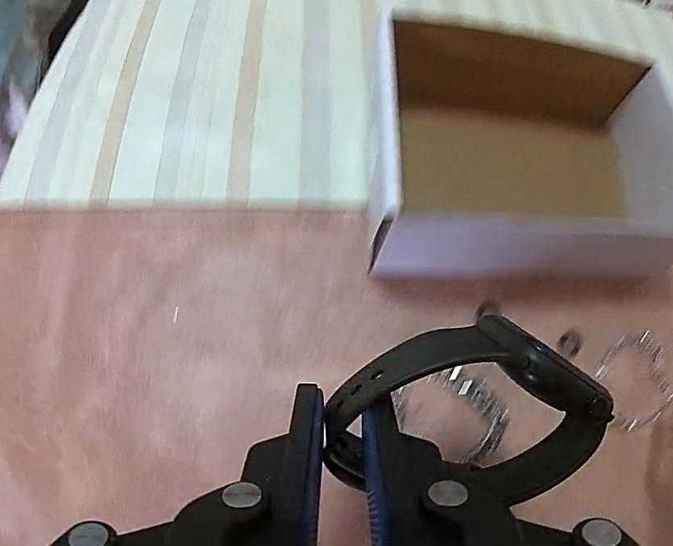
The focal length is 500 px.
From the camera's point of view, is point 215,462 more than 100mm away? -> yep
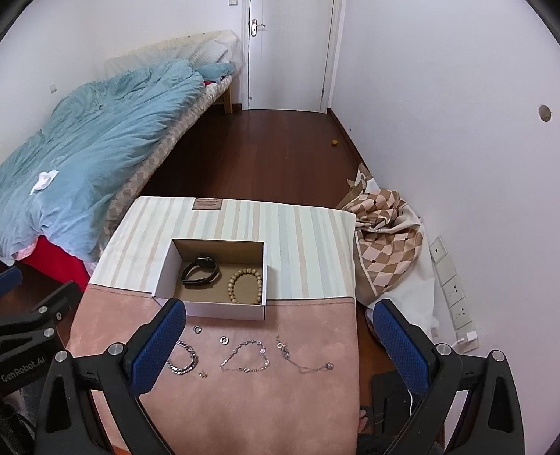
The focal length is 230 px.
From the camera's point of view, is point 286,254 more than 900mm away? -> nope
